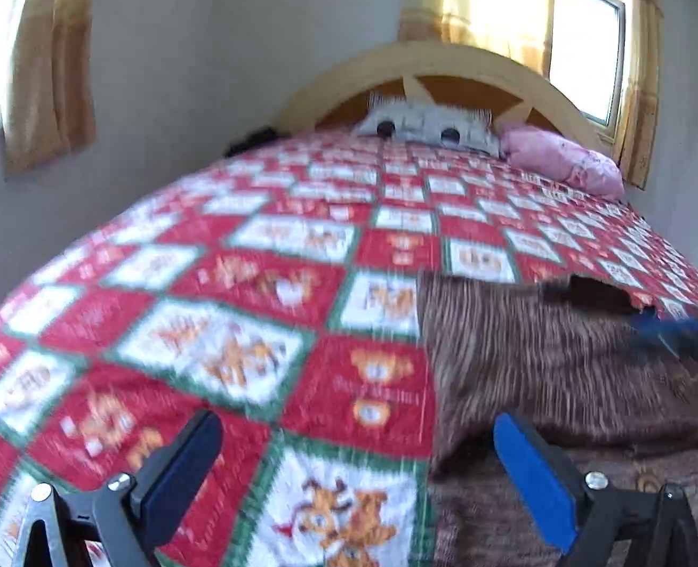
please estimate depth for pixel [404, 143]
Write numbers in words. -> One hundred nine centimetres.
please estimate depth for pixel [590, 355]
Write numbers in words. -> Twenty centimetres.
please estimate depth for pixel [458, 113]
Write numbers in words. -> One hundred eighteen centimetres.
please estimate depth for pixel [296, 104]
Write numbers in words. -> One hundred forty centimetres.
